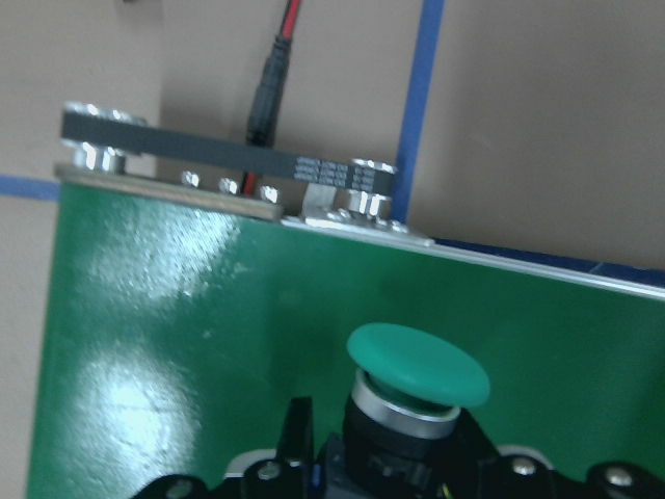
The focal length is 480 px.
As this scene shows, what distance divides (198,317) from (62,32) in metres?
0.156

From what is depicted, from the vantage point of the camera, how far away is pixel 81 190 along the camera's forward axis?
0.540 ft

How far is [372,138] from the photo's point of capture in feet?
0.766

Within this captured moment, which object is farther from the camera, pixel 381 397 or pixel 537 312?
pixel 537 312

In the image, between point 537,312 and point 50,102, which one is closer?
point 537,312

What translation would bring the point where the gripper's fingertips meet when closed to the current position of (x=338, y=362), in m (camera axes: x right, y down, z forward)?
(-0.011, -0.017, 0.016)

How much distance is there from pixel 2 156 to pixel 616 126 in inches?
11.77

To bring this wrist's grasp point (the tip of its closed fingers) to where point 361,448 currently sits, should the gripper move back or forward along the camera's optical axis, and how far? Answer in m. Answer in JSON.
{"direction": "back", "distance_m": 0.029}

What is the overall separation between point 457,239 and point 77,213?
16.9 cm

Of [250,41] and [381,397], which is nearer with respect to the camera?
[381,397]

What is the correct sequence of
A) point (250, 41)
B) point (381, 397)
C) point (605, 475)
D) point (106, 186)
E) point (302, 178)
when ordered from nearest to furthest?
point (605, 475), point (381, 397), point (106, 186), point (302, 178), point (250, 41)

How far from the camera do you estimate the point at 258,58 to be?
22.6cm

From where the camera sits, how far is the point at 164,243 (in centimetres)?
16.8

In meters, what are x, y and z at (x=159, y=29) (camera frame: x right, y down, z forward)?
(-0.082, -0.103, 0.223)

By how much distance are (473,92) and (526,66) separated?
0.028m

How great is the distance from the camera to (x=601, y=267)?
9.71 inches

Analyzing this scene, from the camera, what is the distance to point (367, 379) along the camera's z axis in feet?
0.452

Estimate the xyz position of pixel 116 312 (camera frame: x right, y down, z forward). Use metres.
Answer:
(-0.077, 0.022, 0.171)

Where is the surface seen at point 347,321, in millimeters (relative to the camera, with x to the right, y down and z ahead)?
(4, 25, 174)

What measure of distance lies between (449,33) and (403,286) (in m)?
0.131

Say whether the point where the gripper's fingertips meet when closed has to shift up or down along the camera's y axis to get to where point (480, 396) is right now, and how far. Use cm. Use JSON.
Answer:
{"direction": "up", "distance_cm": 1.8}

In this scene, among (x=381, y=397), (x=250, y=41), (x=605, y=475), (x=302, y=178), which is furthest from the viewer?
(x=250, y=41)

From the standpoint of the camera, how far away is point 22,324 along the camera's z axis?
0.800 feet

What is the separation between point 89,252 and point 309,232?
76 millimetres

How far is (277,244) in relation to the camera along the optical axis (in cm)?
16.9

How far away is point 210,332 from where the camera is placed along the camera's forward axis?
0.568ft

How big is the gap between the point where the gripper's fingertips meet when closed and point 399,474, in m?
0.034
